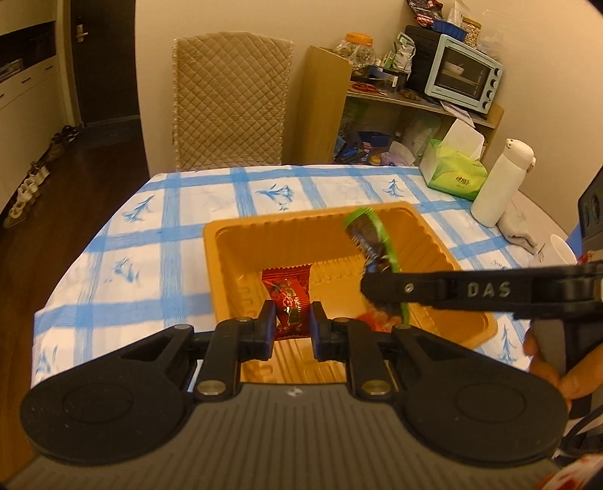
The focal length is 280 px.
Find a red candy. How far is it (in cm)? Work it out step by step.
Position in the image: (285, 285)
Edges: (285, 268), (293, 337)
Apparent size = √((293 − 285)² + (337 − 268)²) = 69 px
Physical size ≈ 4.1 cm
Distance from the camera = focal length × physical size / apparent size = 280 × 4.1 / 69 = 16.6 cm
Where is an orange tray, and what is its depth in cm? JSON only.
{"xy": [241, 247], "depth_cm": 30.9}
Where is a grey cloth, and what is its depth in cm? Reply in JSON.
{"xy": [511, 223], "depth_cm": 45.9}
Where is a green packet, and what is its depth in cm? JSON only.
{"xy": [363, 225], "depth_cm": 19.1}
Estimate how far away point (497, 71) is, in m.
0.895
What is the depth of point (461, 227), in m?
0.464
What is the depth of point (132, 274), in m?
0.301
